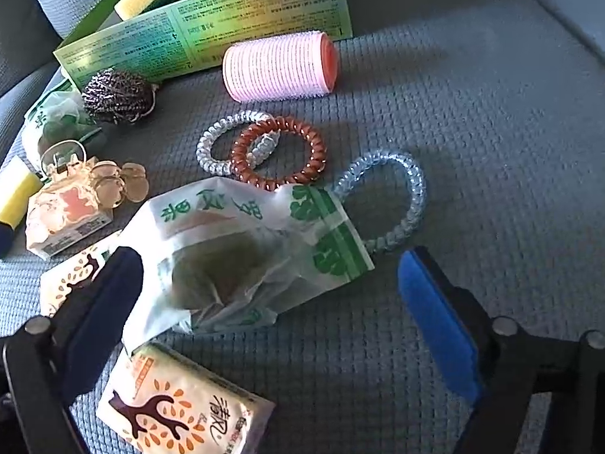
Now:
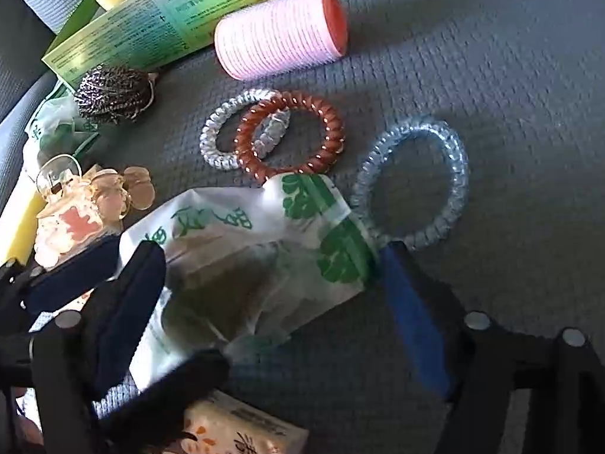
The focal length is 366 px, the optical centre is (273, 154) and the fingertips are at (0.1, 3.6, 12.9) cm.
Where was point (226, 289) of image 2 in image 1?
[233, 260]
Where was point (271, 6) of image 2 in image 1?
[276, 42]
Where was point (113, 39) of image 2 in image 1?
[124, 47]
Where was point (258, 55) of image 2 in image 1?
[259, 82]
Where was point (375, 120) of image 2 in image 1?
[352, 148]
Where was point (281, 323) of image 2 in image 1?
[270, 302]
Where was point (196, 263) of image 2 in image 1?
[208, 234]
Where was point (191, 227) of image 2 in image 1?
[212, 205]
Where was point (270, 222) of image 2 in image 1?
[276, 218]
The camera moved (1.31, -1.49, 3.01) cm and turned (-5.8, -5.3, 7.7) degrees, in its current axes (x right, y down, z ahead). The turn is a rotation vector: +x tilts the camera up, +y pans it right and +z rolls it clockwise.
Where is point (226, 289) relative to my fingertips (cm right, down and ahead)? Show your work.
Same point in image 1: (233, 260)
Lens distortion: small
Without the rotation = (233, 260) rotated by (5.8, 5.3, -7.7) degrees = (279, 223)
Parallax in y = 223 - 289 = -66 px
Pixels from centre = 223 - 154 = 69 px
Depth = (focal length * move down - pixels from centre * move ahead) / parallax = (366 * (-1.49) - 69 * 3.01) / (-66) = (-545.34 - 207.69) / (-66) = -753.03 / (-66) = 11.4 cm
Right of the camera: about -1.6 cm
Down from the camera: about 4.5 cm
From the fingertips = (right, down, depth) - fingertips = (-1.6, 4.5, 11.4) - (0.1, 3.6, 12.9) = (-1.7, 0.9, -1.5) cm
Between the fingers? yes
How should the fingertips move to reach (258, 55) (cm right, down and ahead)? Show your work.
Same point in image 1: (259, 82)
Lens distortion: small
Without the rotation = (259, 82) rotated by (5.8, 5.3, -7.7) degrees = (281, 43)
Parallax in x = 281 - 258 = 23 px
Pixels from centre = 281 - 273 = 8 px
Depth = (focal length * move right - pixels from centre * move ahead) / parallax = (366 * 1.31 - 8 * 3.01) / 23 = (479.46 - 24.08) / 23 = 455.38 / 23 = 19.8 cm
Right of the camera: about -0.9 cm
Down from the camera: about -5.5 cm
From the fingertips = (right, down, depth) - fingertips = (-0.9, -5.5, 19.8) - (0.1, 3.6, 12.9) = (-1.0, -9.1, 6.9) cm
Between the fingers? no
